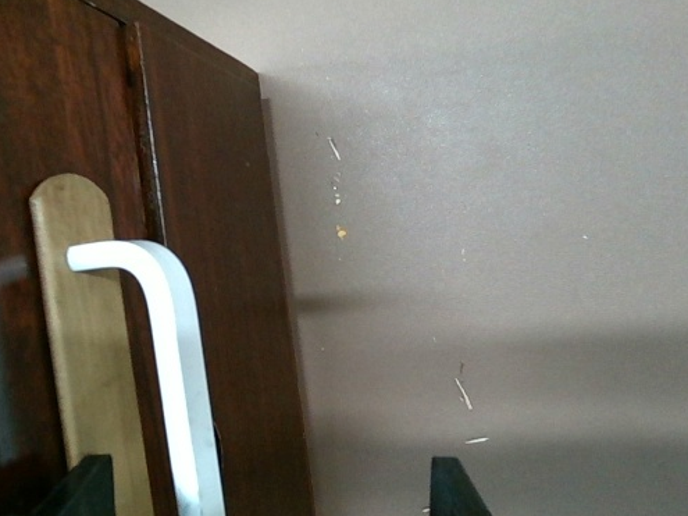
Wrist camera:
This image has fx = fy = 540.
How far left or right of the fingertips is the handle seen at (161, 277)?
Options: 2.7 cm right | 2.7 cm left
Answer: 2.7 cm left
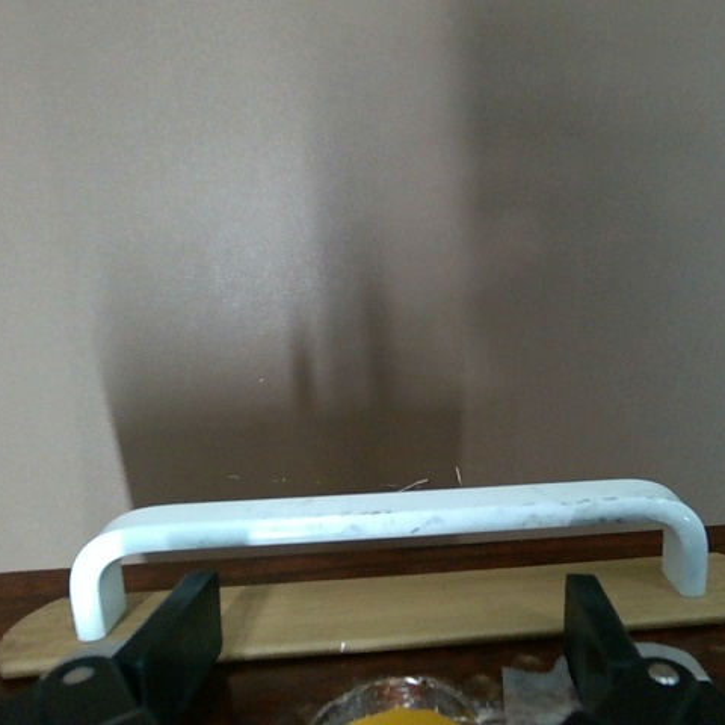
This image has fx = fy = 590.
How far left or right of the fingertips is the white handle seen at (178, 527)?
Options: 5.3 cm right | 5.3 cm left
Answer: 5.3 cm left
